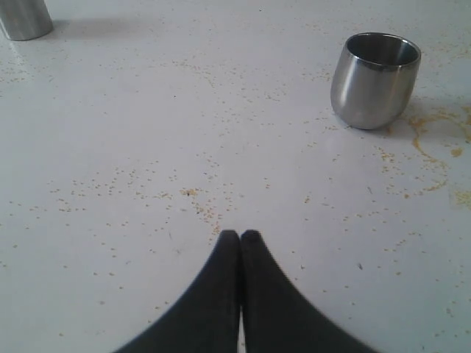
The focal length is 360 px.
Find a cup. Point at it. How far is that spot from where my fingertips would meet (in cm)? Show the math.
Where the fingertips would meet: at (239, 256), depth ≈ 12.0 cm
Cup: at (374, 80), depth ≈ 32.5 cm
Ahead = object depth − fingertip depth = 32.5 − 12.0 = 20.5 cm
Right of the fingertips ≈ 12.4 cm
Down from the fingertips ≈ -10.3 cm
Distance = √(ahead² + right² + down²) = √(20.5² + 12.4² + (-10.3)²) = 26.1 cm
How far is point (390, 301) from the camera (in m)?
0.230
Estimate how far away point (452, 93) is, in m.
0.421
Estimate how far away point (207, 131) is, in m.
0.367
